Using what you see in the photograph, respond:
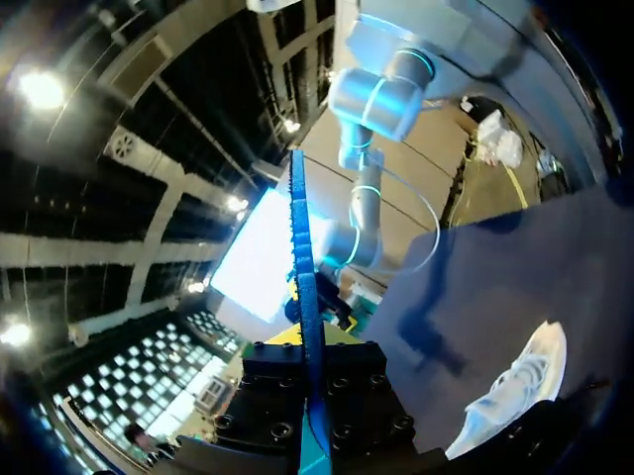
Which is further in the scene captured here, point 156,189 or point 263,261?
point 156,189

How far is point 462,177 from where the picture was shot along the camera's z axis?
6.940 ft

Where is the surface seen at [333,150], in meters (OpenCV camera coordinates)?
(0.200, -1.004, 2.138)

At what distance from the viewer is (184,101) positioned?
117.50 inches

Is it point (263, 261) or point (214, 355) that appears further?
point (214, 355)

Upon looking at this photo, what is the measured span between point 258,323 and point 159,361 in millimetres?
5665

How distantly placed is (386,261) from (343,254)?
5.960 ft

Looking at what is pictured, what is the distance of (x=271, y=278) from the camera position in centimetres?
174.2

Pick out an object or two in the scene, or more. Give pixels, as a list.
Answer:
- shoe (516, 383)
- insole (302, 257)

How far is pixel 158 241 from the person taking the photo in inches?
170.08

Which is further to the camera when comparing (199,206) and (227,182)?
(227,182)

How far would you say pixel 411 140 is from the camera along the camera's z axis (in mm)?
2115

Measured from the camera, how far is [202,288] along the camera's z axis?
6.819 meters

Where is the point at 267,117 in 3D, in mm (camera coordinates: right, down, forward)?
(-1440, -3829, 5471)

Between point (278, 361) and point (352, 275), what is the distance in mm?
2271

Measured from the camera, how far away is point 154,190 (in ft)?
11.641

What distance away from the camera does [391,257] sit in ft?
7.159

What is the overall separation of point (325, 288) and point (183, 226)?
5898mm
